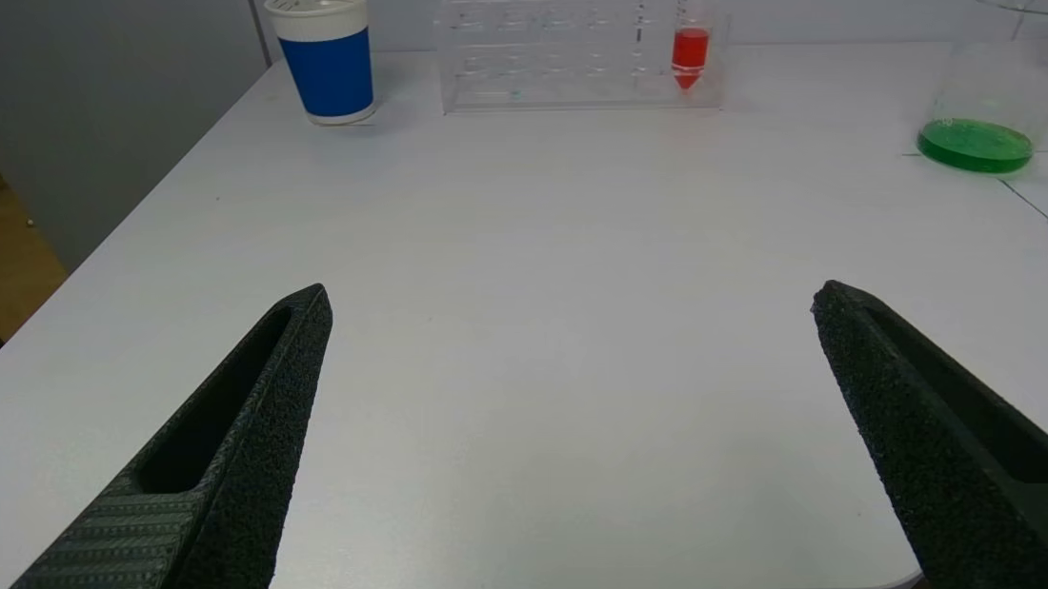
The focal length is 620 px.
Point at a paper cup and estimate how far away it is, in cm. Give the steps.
Position in the image: (322, 31)
Edge pixels: (287, 59), (369, 52)
Span in pixels = sqrt((369 - 287)^2 + (59 - 52)^2) = 82 px
True span: about 6.4 cm
Distance from the camera = focal length * true span / span in pixels = 620 * 6.4 / 82 = 48.4 cm
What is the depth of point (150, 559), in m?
0.07
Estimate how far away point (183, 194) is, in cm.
43.7
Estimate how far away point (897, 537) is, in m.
0.23
